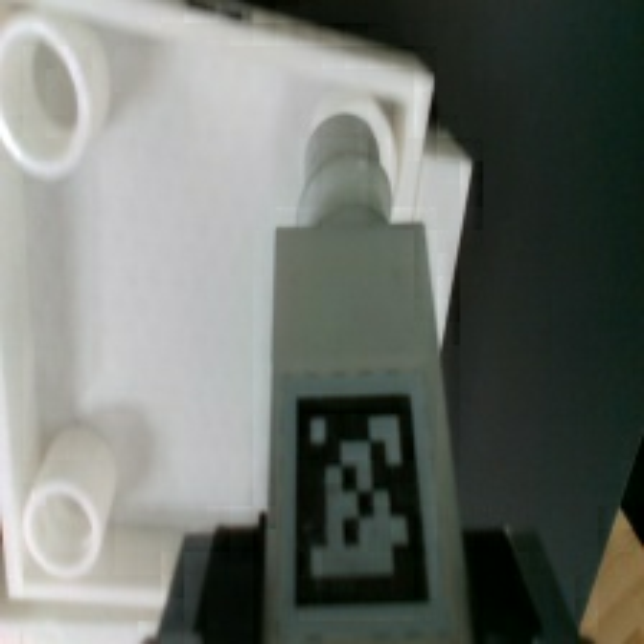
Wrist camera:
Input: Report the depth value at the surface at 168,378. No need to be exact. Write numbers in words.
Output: Twenty-two centimetres
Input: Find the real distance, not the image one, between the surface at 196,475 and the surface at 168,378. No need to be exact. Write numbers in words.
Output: Four centimetres
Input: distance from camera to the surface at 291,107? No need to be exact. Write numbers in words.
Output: Nineteen centimetres
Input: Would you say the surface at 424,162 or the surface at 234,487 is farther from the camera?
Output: The surface at 234,487
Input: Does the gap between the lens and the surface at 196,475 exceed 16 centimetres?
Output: Yes
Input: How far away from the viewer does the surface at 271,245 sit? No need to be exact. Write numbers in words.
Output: Twenty-one centimetres
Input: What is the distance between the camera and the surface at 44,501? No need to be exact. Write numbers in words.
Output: Twenty-one centimetres
